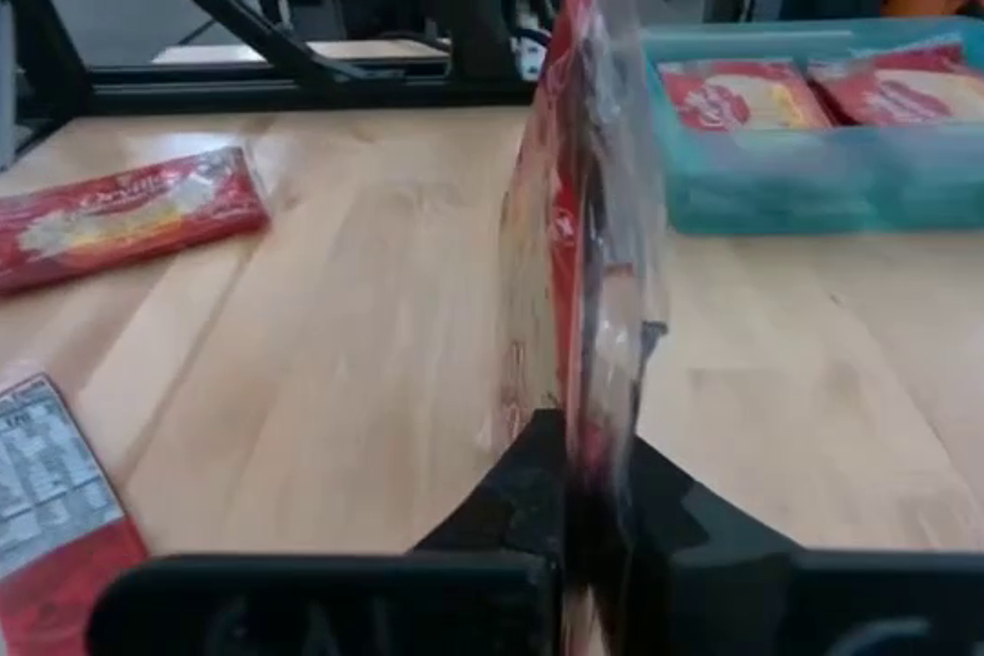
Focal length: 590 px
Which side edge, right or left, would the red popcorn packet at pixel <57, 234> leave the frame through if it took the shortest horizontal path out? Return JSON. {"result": "left"}
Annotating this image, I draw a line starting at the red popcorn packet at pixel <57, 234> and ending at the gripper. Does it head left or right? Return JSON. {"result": "right"}
